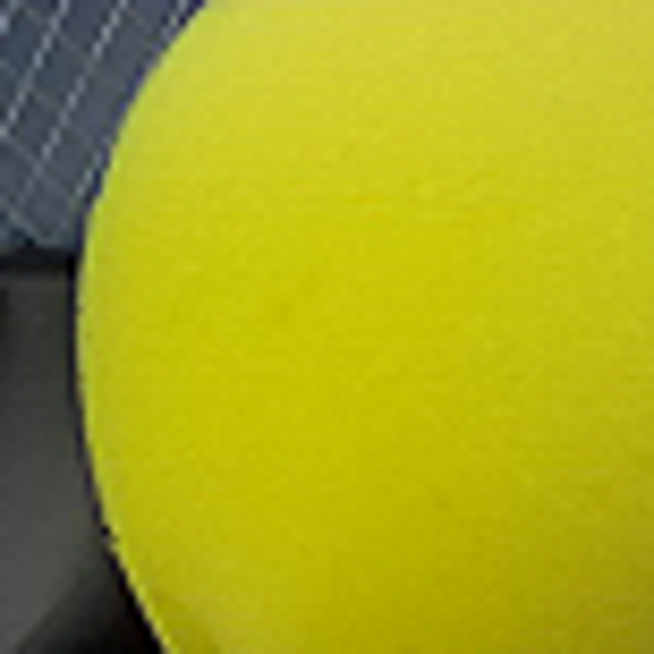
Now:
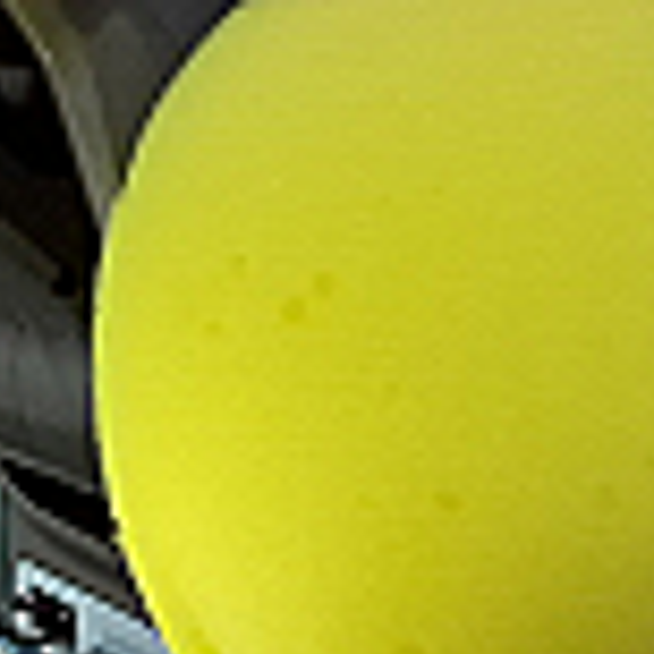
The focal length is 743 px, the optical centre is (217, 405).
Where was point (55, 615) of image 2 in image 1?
out of view
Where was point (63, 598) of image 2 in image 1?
out of view
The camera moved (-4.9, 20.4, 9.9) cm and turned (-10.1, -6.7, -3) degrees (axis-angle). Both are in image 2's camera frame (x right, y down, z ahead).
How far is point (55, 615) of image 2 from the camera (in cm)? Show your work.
Same point in image 1: out of view, so can't triangulate
Depth: about 43.4 cm
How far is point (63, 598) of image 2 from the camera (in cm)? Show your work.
Same point in image 1: out of view, so can't triangulate
Depth: about 43.1 cm
